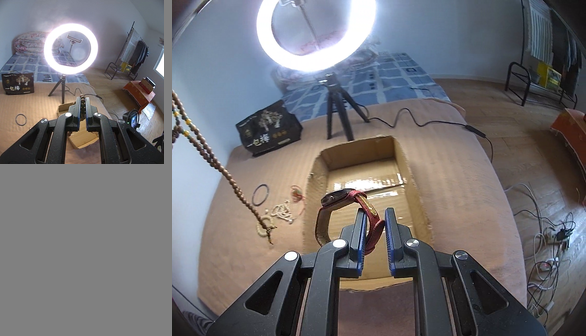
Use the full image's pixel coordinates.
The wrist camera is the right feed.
point (475, 256) depth value: 0.20 m
depth reading for point (452, 118): 0.42 m
real distance the cardboard box at (316, 181) to point (491, 105): 1.40 m
